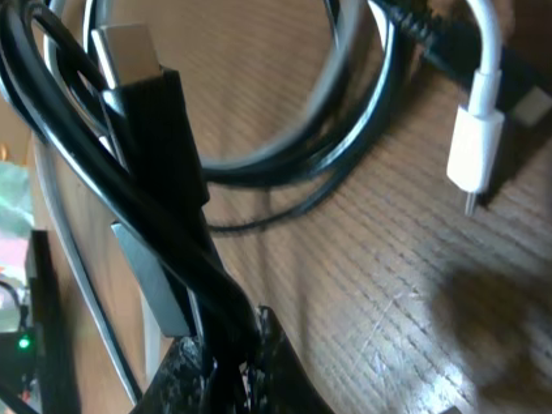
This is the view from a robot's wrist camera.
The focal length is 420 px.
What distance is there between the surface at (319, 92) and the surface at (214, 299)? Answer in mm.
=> 92 mm.
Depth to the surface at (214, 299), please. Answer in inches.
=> 3.0 in.
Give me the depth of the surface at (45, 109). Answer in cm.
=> 6.4 cm.
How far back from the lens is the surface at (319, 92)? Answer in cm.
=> 14.6 cm.
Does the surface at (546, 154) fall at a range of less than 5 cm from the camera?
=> No.
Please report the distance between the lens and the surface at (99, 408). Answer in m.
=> 0.304 m.
